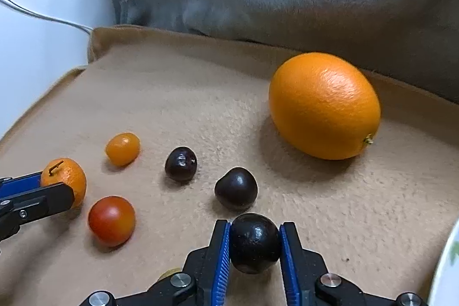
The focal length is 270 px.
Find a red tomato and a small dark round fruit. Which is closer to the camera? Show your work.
Red tomato: at (111, 217), depth ≈ 14.6 cm
Small dark round fruit: at (255, 243), depth ≈ 10.7 cm
Compare the depths: 10.7 < 14.6
Answer: small dark round fruit
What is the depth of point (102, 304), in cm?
6.2
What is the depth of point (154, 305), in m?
0.065
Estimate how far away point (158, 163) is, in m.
0.193
